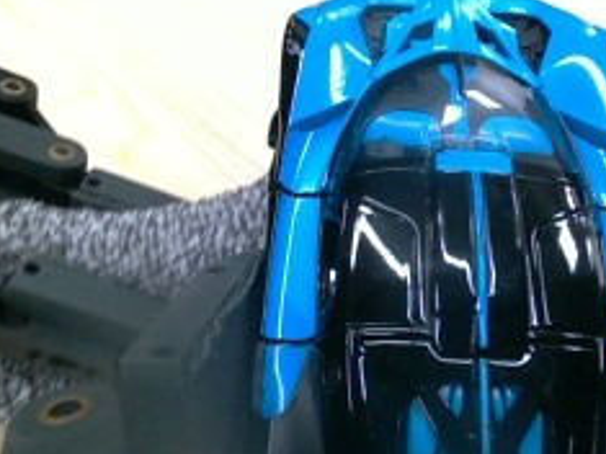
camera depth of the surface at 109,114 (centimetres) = 27.2
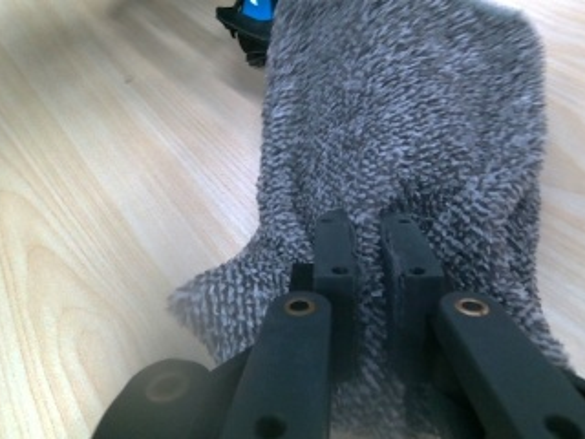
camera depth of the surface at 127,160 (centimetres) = 19.3
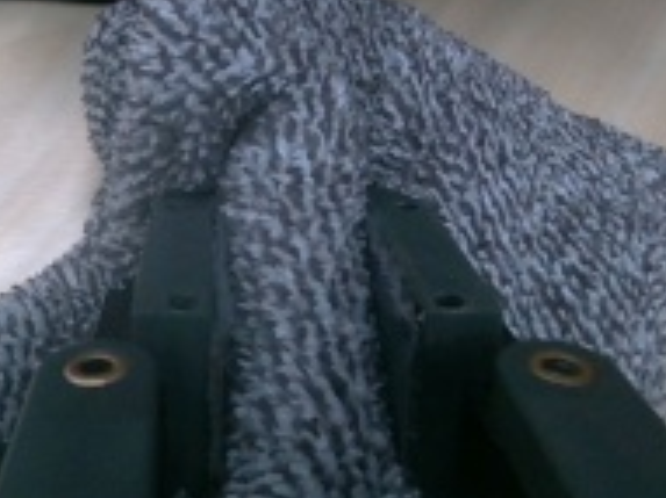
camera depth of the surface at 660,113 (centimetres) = 16.5
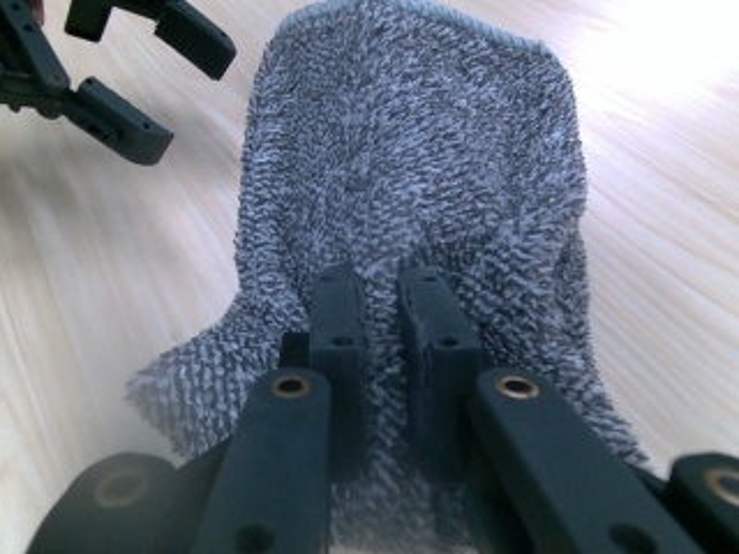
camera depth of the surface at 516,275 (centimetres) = 10.4
